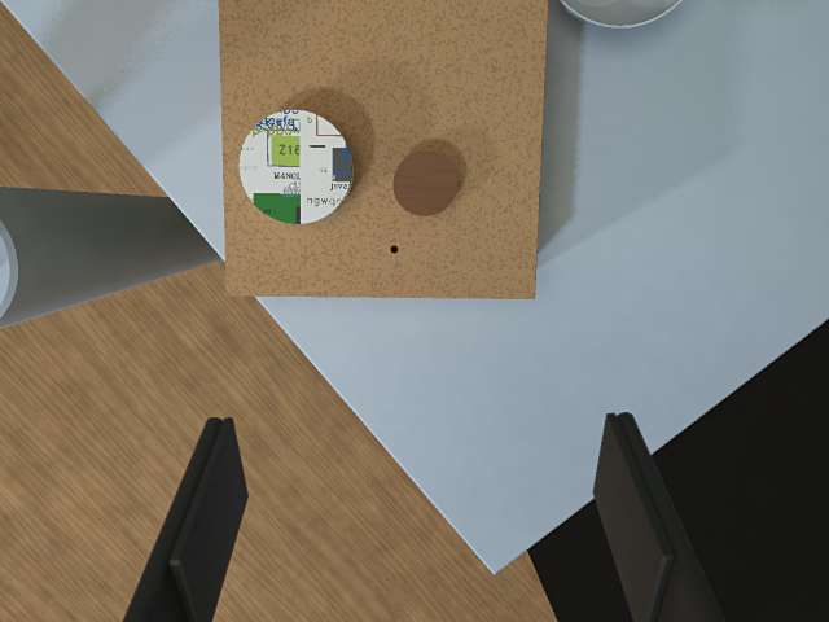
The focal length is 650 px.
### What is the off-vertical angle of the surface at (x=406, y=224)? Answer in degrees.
90°

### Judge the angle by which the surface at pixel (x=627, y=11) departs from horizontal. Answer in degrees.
56°

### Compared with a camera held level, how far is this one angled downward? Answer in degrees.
81°

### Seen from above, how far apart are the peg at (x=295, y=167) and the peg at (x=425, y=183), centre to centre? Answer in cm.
6.0 centimetres

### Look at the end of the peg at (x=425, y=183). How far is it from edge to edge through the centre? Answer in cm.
3.1 centimetres

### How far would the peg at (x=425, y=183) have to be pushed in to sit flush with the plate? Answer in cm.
1.1 centimetres

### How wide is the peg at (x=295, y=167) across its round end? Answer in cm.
5.1 centimetres

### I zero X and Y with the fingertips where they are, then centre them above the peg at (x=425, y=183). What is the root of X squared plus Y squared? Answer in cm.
5.7 centimetres

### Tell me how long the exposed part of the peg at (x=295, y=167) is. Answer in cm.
2.1 centimetres

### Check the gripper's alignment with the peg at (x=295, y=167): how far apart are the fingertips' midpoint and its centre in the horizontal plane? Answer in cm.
7.6 centimetres

